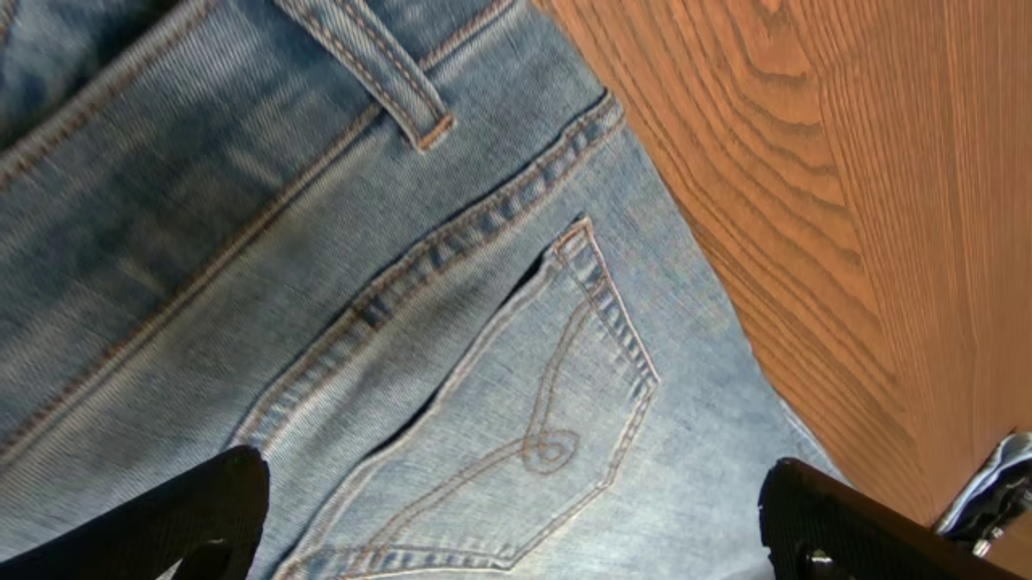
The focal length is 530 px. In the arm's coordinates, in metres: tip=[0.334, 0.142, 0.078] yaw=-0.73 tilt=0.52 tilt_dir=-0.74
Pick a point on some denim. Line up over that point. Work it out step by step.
Denim: at (357, 271)
Spot straight below the gripper: (380, 297)
Error right in the image ≈ -0.006 m
Error up in the image ≈ 0.010 m
Image right, in the arm's axes = (cos(yaw), sin(yaw)) = (cos(-0.73), sin(-0.73)) = (0.745, -0.667)
Image up, in the arm's axes = (-sin(yaw), cos(yaw)) = (0.667, 0.745)
Move = error right · image right + error up · image up = -0.006 · (0.745, -0.667) + 0.010 · (0.667, 0.745) = (0.002, 0.011) m
Goal = tip + move = (0.334, 0.142) + (0.002, 0.011) = (0.336, 0.153) m
Distance to move = √(0.002² + 0.011²) = 0.011 m
Lined up before the move (within 0.02 m)? 0.011 < 0.02, so yes
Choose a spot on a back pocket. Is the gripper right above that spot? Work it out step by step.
Back pocket: at (503, 461)
Spot straight below the gripper: (380, 297)
Error right in the image ≈ 0.041 m
Error up in the image ≈ -0.083 m
Image right, in the arm's axes = (cos(yaw), sin(yaw)) = (cos(-0.73), sin(-0.73)) = (0.745, -0.667)
Image up, in the arm's axes = (-sin(yaw), cos(yaw)) = (0.667, 0.745)
Move = error right · image right + error up · image up = 0.041 · (0.745, -0.667) + (-0.083) · (0.667, 0.745) = (-0.025, -0.089) m
Goal = tip + move = (0.334, 0.142) + (-0.025, -0.089) = (0.309, 0.053) m
Distance to move = √((-0.025)² + (-0.089)²) = 0.092 m
Lined up (within 0.02 m)? 0.092 ≥ 0.02, so no
